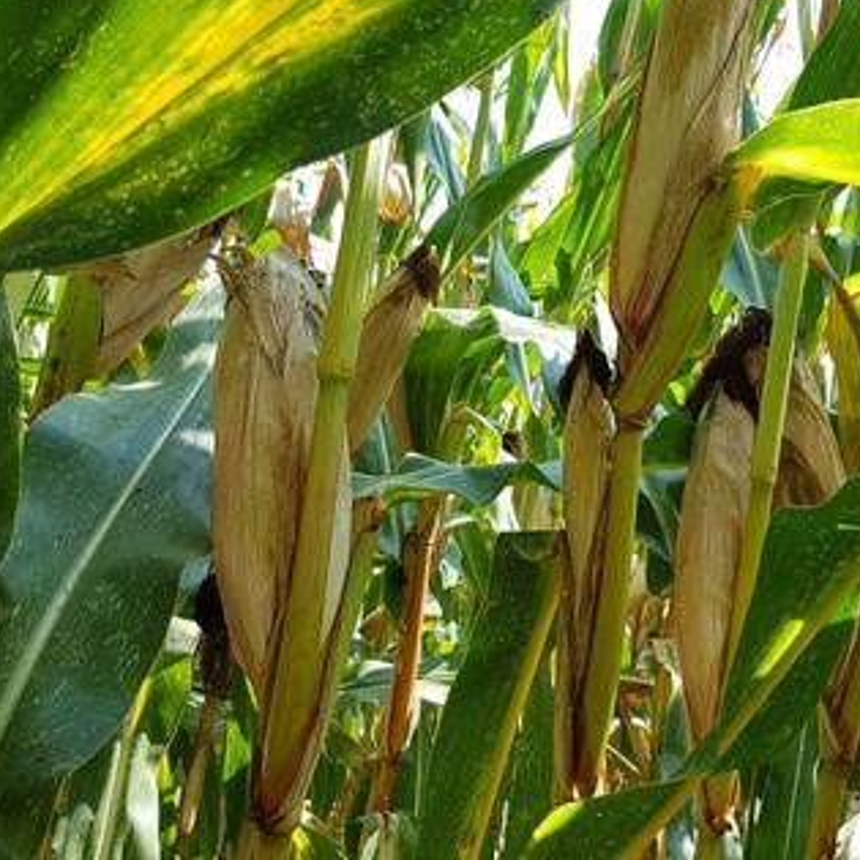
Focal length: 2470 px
Along the camera's viewing axis, the green stem near [320, 522] is 51.4 in out.
The Euclidean distance from the dried husk near [681, 162] to the green stem near [320, 522] measures 10.6 in.
Between the dried husk near [681, 162] and the point at [118, 20], the greater distance from the camera belongs to the dried husk near [681, 162].
The point at [309, 25] has a depth from the camera of 39.3 in.
Checking the point at [667, 288] against the point at [154, 66], the farther from the camera turns out to be the point at [667, 288].
